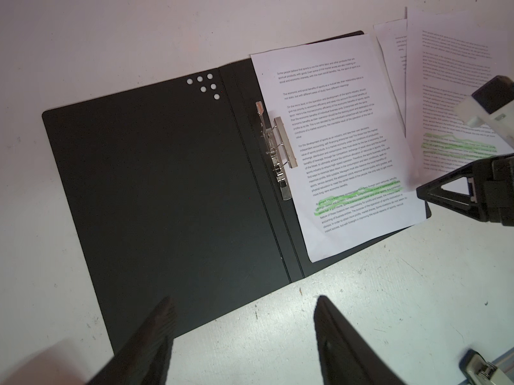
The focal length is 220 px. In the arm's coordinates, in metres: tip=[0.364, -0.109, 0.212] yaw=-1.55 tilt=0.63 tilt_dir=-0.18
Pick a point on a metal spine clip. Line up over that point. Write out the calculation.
Metal spine clip: pixel (277, 147)
Going straight down, the gripper lands at: (218, 253)
Offset right in the picture ≈ 0.084 m
Offset up in the picture ≈ 0.139 m
Picture right, in the arm's axes = (cos(yaw), sin(yaw)) = (cos(-1.55), sin(-1.55)) = (0.021, -1.000)
Picture up, in the arm's axes = (-sin(yaw), cos(yaw)) = (1.000, 0.021)
Move = offset right * picture right + offset up * picture up = 0.084 * (0.021, -1.000) + 0.139 * (1.000, 0.021) = (0.141, -0.081) m
Target = tip + move = (0.364, -0.109) + (0.141, -0.081) = (0.505, -0.190) m
Distance to move = sqrt(0.141^2 + (-0.081)^2) = 0.163 m
Already lined up (within 0.02 m)? 0.163 >= 0.02, so no
